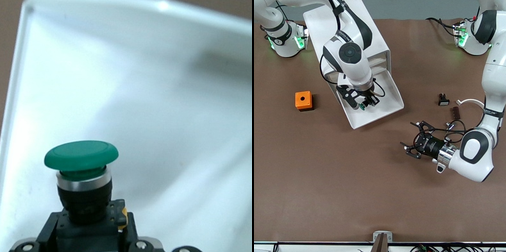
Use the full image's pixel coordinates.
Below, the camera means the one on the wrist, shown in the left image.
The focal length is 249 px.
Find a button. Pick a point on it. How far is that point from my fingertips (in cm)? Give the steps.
Where the fingertips would meet: at (91, 224), depth ≈ 16.4 cm
Button: at (81, 158), depth ≈ 12.6 cm
Forward = object depth − fingertip depth = 12.6 − 16.4 = -3.8 cm
Right of the fingertips ≈ -0.3 cm
Down from the fingertips ≈ -4.7 cm
Straight-line distance = √(forward² + right² + down²) = √((-3.8)² + (-0.3)² + (-4.7)²) = 6.1 cm
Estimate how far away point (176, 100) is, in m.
0.219
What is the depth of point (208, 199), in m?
0.237
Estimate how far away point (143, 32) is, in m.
0.213
